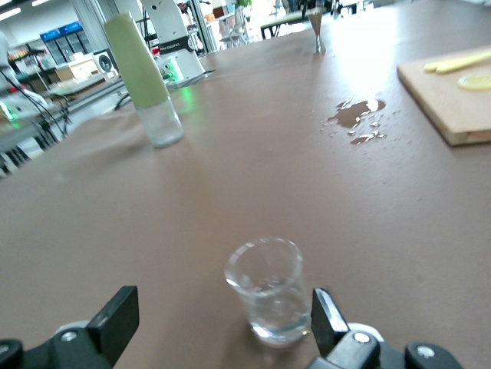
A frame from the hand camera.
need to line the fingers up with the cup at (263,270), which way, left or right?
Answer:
right
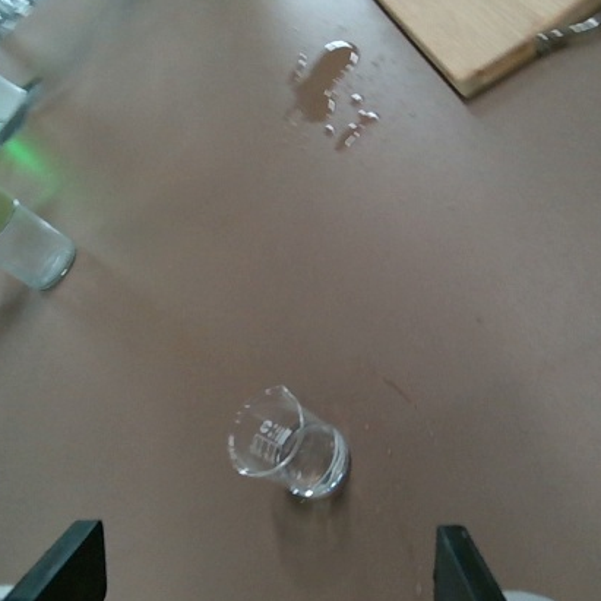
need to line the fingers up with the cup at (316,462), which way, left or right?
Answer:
right
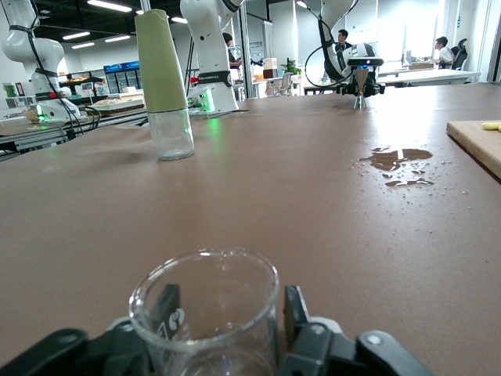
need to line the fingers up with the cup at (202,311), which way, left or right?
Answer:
left
